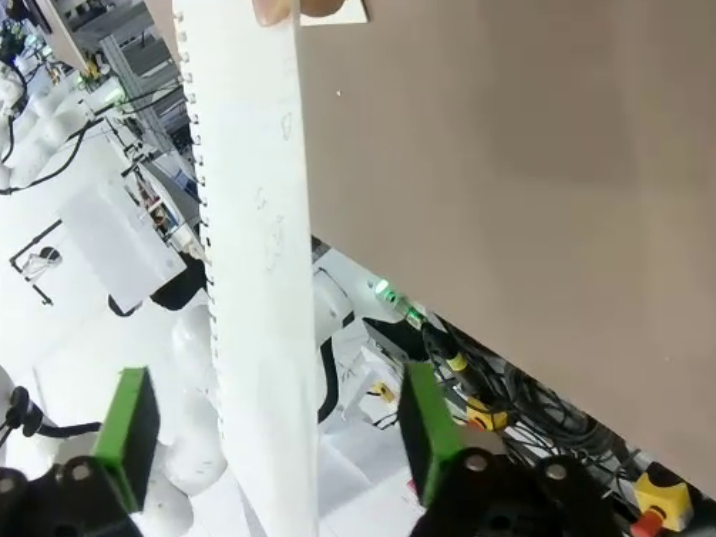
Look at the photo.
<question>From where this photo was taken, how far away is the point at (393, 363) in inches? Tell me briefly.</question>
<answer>In camera coordinates, the point at (393, 363) has a depth of 44.7 inches.</answer>
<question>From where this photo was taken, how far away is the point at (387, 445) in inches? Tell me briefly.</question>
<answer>In camera coordinates, the point at (387, 445) has a depth of 39.8 inches.</answer>
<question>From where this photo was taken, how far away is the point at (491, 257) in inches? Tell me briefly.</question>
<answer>In camera coordinates, the point at (491, 257) has a depth of 15.0 inches.</answer>
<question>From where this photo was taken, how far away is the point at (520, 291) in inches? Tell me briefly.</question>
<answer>In camera coordinates, the point at (520, 291) has a depth of 15.0 inches.</answer>
